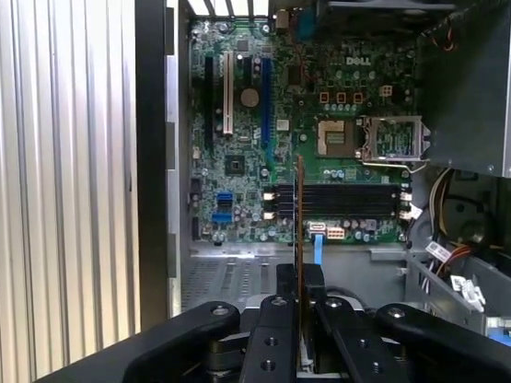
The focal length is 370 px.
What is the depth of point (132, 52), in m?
0.401
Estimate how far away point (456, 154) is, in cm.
32.7
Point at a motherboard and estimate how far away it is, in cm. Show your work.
Position in the image: (277, 97)
Endpoints: (191, 131), (419, 131)
Span in the image = 419 - 191 = 228 px
Real span: about 24.1 cm
Distance from the camera = focal length * real span / span in the image = 370 * 24.1 / 228 = 39.1 cm
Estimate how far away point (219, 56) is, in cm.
39.0
